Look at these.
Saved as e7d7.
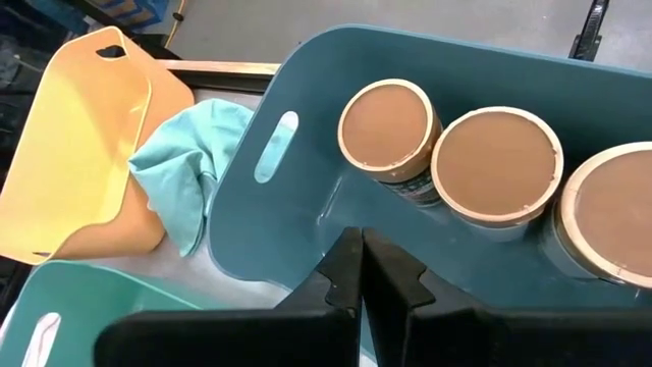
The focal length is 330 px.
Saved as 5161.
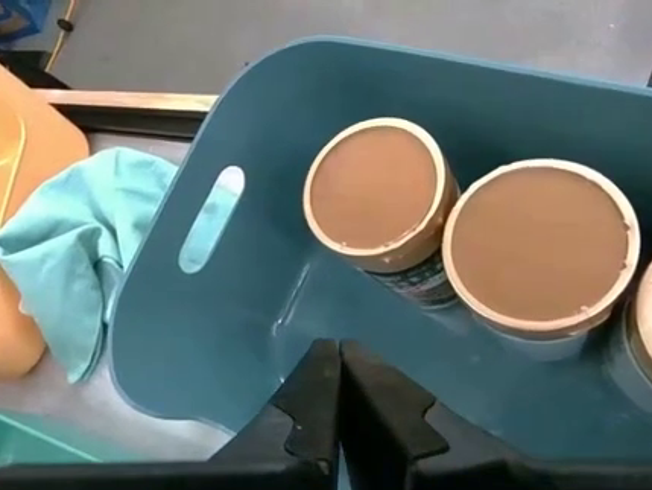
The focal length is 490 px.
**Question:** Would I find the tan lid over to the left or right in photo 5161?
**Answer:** right

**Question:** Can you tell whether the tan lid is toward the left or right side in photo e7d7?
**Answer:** right

